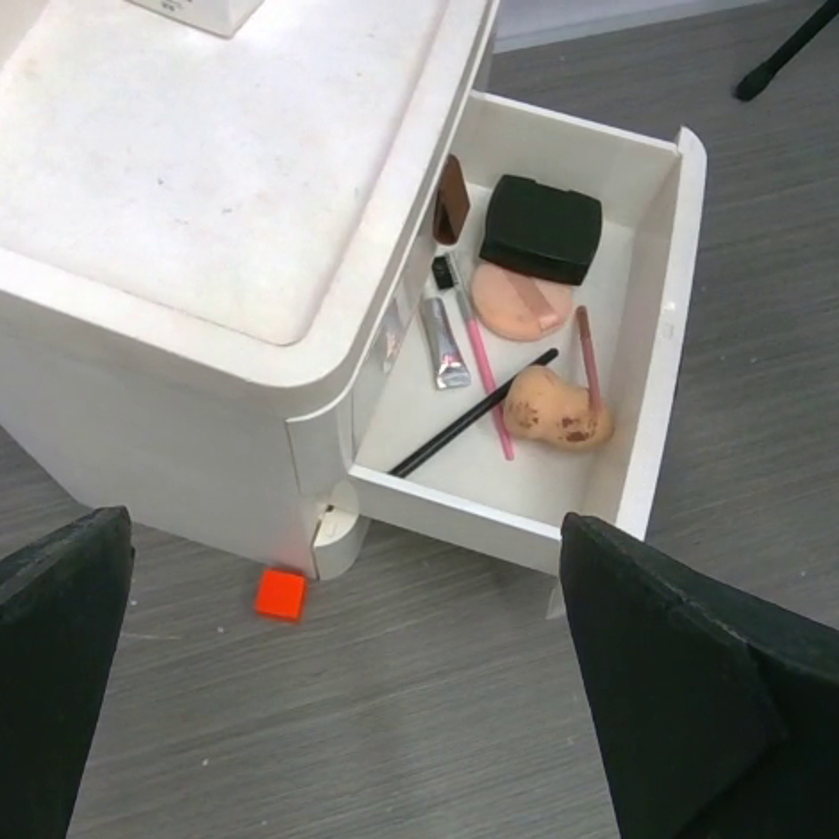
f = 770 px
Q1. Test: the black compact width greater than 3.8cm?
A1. yes

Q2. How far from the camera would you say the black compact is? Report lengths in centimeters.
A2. 44.0cm

